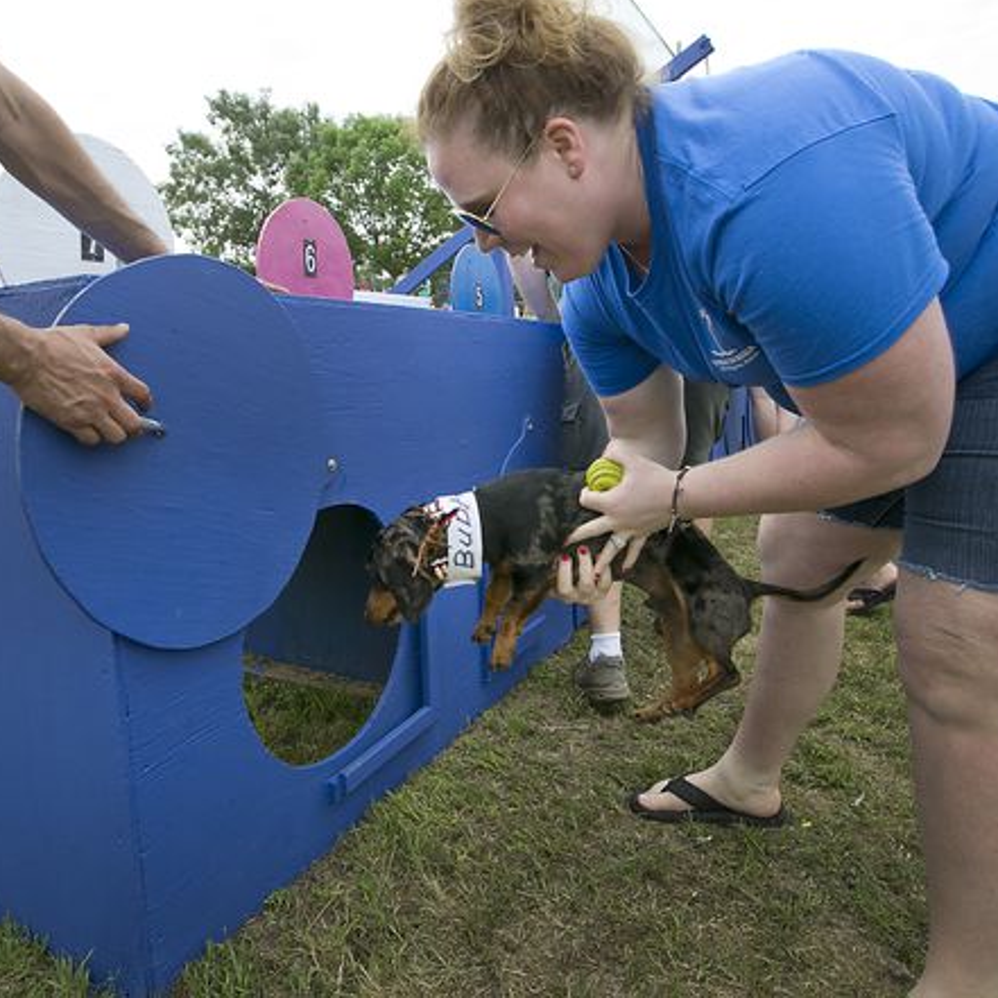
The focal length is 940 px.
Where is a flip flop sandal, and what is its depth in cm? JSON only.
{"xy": [702, 809], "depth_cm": 135.2}
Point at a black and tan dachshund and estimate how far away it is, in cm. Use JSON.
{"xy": [535, 562], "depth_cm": 112.6}
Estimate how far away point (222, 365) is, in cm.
96.2
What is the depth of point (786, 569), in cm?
120.2
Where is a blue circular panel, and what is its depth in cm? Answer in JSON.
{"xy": [195, 478], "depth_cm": 95.4}
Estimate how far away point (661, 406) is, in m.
1.19
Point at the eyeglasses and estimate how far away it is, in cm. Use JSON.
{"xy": [499, 195], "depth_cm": 83.9}
